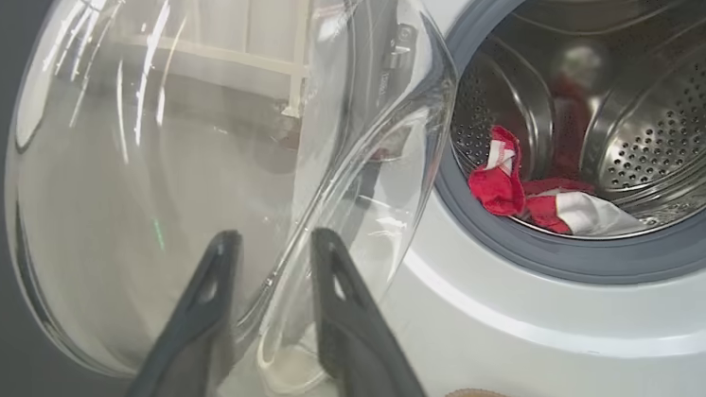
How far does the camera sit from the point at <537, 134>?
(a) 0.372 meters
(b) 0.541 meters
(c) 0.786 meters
c
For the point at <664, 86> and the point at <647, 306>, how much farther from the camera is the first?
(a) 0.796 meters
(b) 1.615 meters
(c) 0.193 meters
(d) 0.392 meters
c
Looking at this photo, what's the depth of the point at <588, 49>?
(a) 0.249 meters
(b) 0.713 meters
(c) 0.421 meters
b
